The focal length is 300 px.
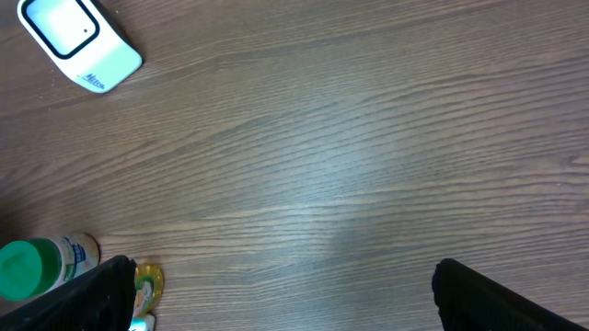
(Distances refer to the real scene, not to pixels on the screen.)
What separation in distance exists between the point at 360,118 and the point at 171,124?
10.26 inches

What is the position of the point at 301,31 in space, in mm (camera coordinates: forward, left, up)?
(407, -13, 181)

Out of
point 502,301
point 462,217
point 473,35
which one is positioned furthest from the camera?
point 473,35

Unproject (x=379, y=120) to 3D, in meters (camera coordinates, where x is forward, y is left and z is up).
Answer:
(0.374, -0.110, 0.054)

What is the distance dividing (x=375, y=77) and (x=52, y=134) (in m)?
0.48

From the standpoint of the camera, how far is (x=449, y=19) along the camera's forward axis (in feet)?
1.23

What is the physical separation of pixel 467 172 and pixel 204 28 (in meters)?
0.40

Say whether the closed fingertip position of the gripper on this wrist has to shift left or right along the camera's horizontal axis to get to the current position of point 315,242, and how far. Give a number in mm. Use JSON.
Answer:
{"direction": "right", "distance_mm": 29}

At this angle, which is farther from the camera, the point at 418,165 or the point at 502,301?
the point at 418,165

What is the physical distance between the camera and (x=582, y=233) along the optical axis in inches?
12.67

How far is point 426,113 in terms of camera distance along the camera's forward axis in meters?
0.36

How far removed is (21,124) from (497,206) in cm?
68.3

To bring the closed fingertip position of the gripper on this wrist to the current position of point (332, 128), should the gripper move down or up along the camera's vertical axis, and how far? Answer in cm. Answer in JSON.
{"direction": "up", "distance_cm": 8.1}

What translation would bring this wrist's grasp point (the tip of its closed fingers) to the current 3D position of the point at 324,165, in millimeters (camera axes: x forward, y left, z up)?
(283, -41, 33)

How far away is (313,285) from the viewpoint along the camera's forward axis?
0.36 metres

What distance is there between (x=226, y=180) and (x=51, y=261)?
0.728 feet

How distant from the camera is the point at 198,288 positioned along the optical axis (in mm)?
386

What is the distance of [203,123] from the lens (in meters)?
0.41

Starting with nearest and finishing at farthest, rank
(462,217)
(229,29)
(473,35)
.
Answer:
1. (462,217)
2. (473,35)
3. (229,29)

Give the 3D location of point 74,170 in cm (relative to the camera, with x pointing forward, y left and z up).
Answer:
(43.9, 32.4, -0.9)

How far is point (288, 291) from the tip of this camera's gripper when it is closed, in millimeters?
298

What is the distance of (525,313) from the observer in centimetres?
6.2

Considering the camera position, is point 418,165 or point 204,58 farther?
point 204,58

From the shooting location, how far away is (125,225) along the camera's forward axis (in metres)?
0.41

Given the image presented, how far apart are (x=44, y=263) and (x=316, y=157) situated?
1.114 ft

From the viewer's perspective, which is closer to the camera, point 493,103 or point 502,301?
point 502,301

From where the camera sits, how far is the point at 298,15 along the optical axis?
410mm
